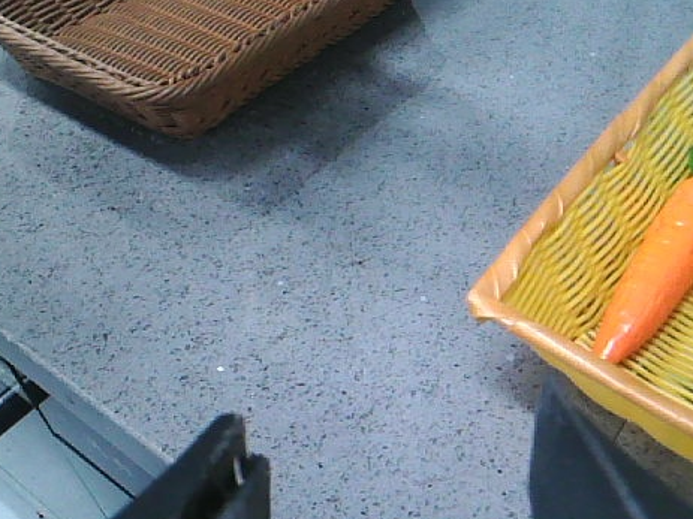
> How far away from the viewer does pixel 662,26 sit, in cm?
59.1 cm
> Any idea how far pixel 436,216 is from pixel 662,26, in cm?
29.6 cm
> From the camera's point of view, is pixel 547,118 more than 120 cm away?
no
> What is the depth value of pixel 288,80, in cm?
55.4 cm
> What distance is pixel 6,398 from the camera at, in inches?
24.9 in
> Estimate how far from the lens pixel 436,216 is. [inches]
17.6 in
